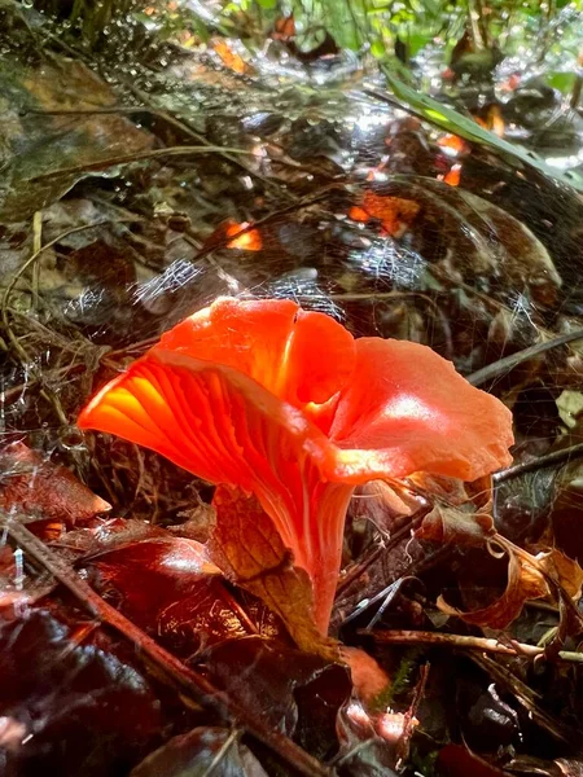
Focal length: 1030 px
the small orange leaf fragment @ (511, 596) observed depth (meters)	0.096
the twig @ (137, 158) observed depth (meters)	0.152
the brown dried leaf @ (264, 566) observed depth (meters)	0.086
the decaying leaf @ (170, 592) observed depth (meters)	0.090
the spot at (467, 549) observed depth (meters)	0.105
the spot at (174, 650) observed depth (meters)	0.083
